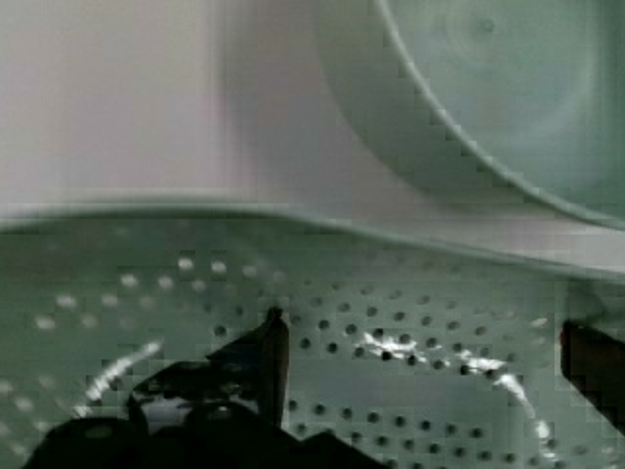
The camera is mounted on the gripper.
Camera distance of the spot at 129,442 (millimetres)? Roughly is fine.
94 millimeters
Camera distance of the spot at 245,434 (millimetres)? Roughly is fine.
97 millimeters
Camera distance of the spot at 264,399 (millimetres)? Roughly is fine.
115 millimeters
